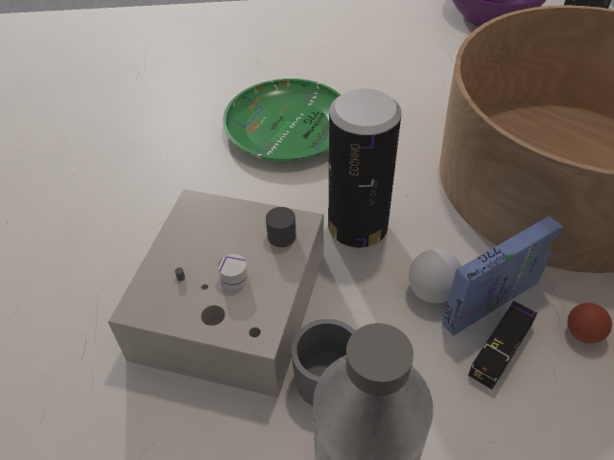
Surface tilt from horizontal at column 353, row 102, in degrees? 0 degrees
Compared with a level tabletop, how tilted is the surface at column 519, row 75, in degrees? 88 degrees
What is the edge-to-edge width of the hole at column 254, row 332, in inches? 0.3 in
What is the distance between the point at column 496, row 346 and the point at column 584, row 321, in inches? 2.7 in
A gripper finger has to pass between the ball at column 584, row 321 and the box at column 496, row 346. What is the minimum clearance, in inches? 0.9 in
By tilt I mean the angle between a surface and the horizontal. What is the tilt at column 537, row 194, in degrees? 89 degrees
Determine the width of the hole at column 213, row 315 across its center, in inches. 0.7 in
